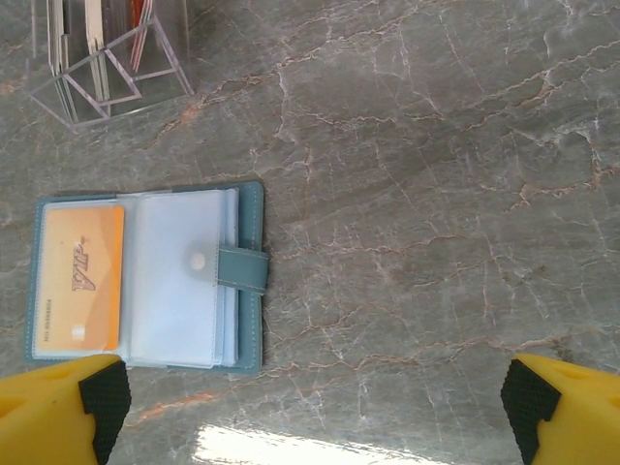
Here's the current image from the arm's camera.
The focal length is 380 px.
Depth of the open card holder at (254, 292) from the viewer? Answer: About 7.8 in.
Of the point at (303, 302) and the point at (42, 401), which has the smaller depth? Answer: the point at (42, 401)
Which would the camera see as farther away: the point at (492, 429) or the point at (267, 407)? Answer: The point at (267, 407), by depth.
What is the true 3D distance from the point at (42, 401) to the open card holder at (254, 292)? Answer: 5.2 in
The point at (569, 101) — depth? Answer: That's 7.0 in.
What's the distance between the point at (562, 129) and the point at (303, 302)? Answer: Approximately 6.0 in.
